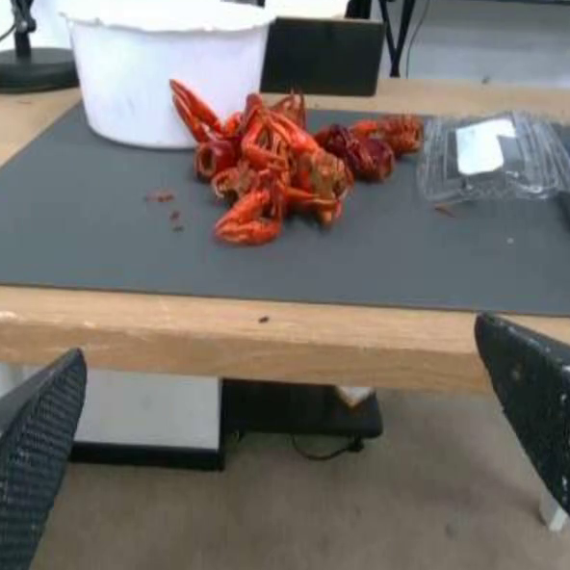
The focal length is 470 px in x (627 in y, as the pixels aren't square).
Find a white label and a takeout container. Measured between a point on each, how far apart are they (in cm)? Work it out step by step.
White label: pixel (478, 140), depth ≈ 42.1 cm
Takeout container: pixel (131, 45), depth ≈ 41.5 cm
Gap across the image ≈ 31.7 cm
Depth gap = 42.1 - 41.5 = 0.6 cm
Distance = sqrt(gap across the image^2 + depth gap^2) = sqrt(31.7^2 + 0.6^2) = 31.7 cm
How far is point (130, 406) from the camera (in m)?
1.170
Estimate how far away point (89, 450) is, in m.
1.214
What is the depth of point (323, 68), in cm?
67.5
